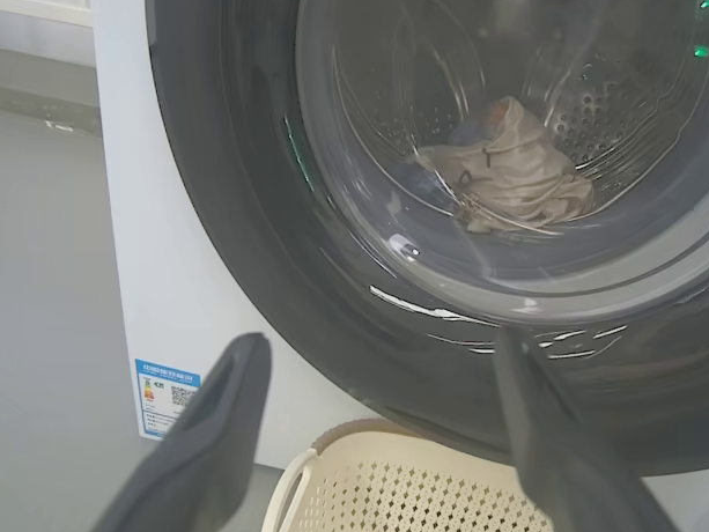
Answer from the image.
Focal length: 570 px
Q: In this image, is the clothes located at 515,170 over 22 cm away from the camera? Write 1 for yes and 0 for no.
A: 1
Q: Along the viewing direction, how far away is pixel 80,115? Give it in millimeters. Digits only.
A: 1371
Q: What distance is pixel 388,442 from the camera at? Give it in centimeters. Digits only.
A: 53.2
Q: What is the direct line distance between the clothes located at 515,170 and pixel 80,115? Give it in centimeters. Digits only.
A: 121.3
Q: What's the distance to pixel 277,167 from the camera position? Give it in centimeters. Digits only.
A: 41.2
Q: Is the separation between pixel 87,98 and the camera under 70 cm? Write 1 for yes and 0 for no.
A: 0
